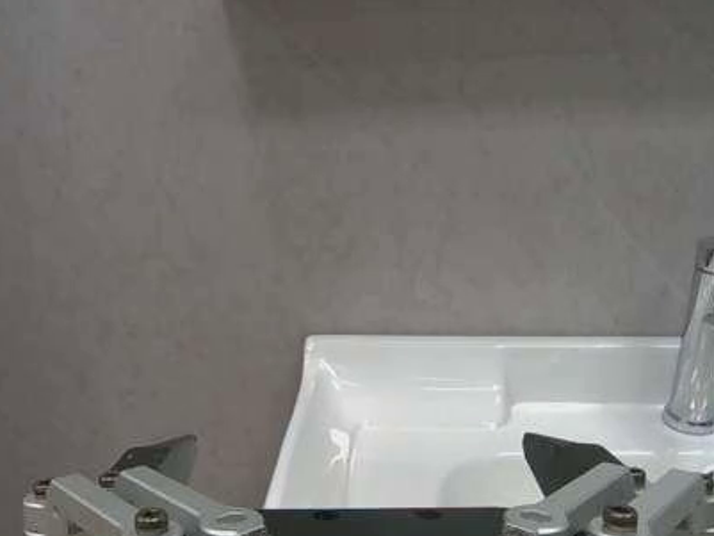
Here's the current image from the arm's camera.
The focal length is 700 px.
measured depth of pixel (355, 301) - 0.759 m
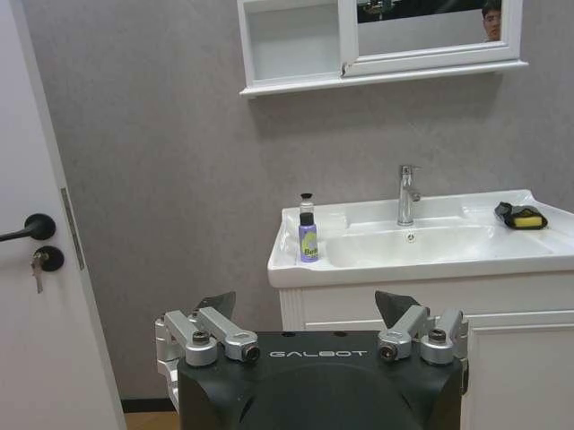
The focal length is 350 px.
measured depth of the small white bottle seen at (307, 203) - 0.958 m
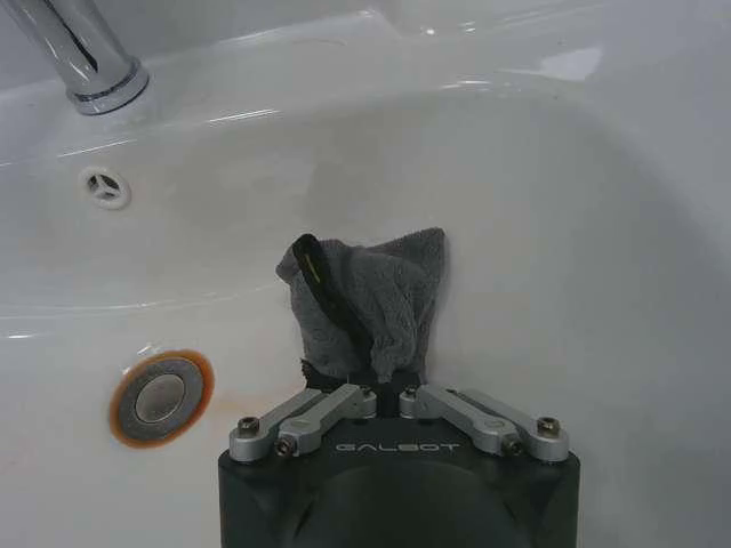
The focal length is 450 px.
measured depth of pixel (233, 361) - 0.277 m
